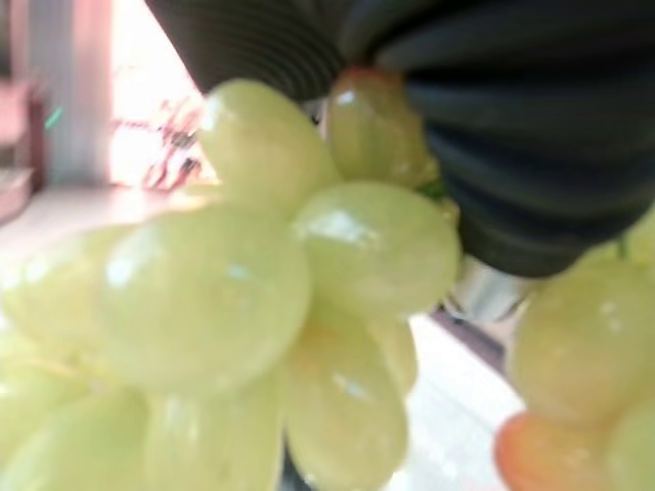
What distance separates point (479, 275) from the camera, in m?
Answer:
Approximately 0.074 m
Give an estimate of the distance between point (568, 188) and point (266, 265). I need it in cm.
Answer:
Approximately 5.5 cm
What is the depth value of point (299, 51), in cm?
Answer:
Approximately 7.5 cm
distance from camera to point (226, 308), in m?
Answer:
Approximately 0.062 m
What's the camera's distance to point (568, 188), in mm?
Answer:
Approximately 53 mm
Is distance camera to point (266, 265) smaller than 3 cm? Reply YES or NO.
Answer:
NO
